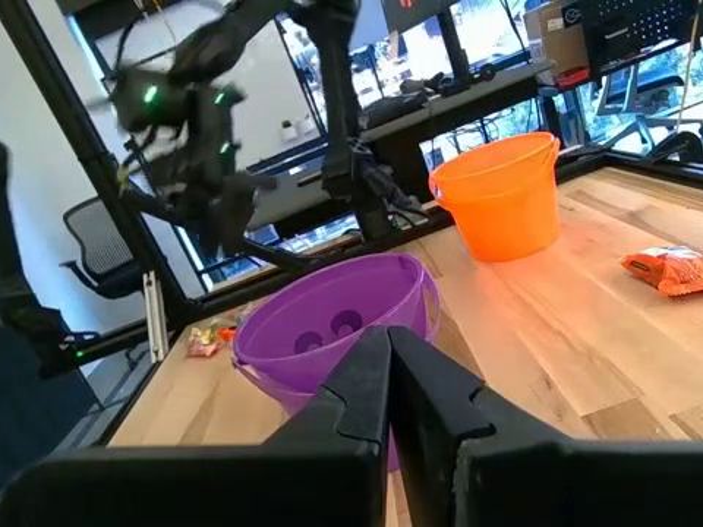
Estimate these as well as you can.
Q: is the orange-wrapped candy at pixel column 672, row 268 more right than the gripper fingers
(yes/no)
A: Yes
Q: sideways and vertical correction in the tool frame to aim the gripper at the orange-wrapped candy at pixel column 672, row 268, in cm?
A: 25.1 centimeters right, 8.2 centimeters down
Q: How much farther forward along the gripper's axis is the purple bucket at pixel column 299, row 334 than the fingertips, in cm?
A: 26.4 centimeters
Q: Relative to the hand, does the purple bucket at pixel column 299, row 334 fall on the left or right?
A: Left
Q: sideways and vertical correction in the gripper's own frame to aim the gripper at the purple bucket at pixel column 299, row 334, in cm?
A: 5.5 centimeters left, 14.2 centimeters down
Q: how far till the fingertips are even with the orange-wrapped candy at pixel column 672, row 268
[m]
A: 0.266 meters
